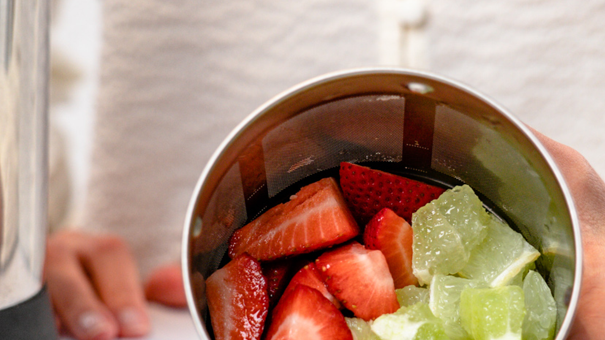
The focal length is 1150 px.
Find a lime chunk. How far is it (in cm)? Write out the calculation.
Location: (447, 232)
Opposite edges: (418, 279), (473, 192)
Size in the image = √((473 - 418)² + (279 - 192)²) = 103 px
True size ≈ 2.7 cm
Distance = focal length × true size / size in the image = 1150 × 2.7 / 103 = 30.1 cm
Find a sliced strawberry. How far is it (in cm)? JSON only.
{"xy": [237, 312], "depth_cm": 28.5}
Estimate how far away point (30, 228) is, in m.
0.349
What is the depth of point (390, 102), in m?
0.292
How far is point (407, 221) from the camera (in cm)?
31.3
